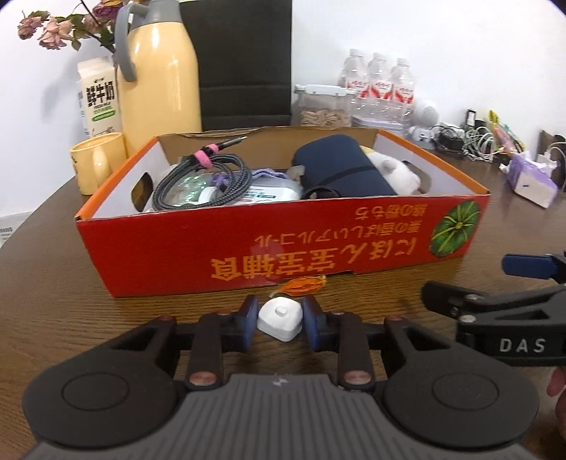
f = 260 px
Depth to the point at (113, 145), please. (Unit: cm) I'd estimate 32 centimetres.
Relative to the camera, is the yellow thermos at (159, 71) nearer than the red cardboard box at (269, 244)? Nope.
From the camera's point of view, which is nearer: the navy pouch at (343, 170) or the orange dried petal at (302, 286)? The orange dried petal, I think.
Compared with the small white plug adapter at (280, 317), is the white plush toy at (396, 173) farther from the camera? Yep.
